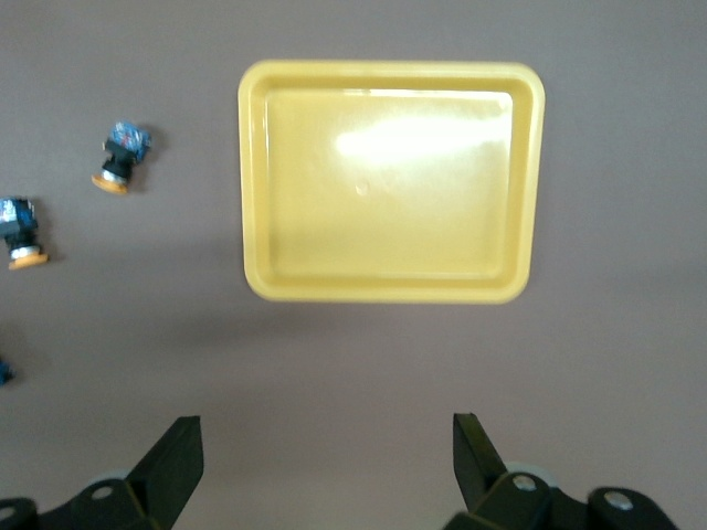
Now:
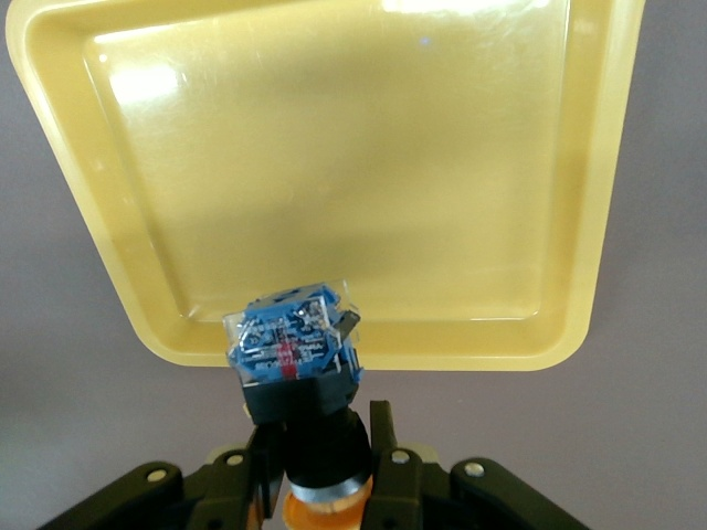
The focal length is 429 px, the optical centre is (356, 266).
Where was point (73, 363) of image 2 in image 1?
[161, 314]
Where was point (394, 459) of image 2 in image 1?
on the gripper
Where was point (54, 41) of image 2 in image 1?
[261, 90]
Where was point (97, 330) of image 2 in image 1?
[196, 283]
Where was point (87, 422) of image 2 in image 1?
[148, 376]
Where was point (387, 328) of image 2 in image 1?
[411, 280]
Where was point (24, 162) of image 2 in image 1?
[198, 156]
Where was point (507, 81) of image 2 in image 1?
[485, 140]
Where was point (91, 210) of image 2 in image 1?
[248, 182]
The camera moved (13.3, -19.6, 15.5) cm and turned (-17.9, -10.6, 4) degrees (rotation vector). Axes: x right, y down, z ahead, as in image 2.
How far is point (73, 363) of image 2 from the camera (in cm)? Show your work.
Same point in image 1: (161, 314)
Lens distortion: small
With the camera's turn undone = (161, 314) rotated by (17.9, 10.6, -4) degrees = (248, 190)
Shift in x = 248 − 73 = 175 px
Pixels from centre = 248 − 356 = -108 px
Depth = (focal length × move right − pixels from centre × move ahead) / shift = (429 × 13.3 − (-108) × 15.5) / 175 = (5705.7 − (-1674)) / 175 = 7379.7 / 175 = 42.2 cm
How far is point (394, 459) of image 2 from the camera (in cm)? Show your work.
Same point in image 1: it moves with the camera, so can't triangulate
Depth by eye ≈ 11.5 cm
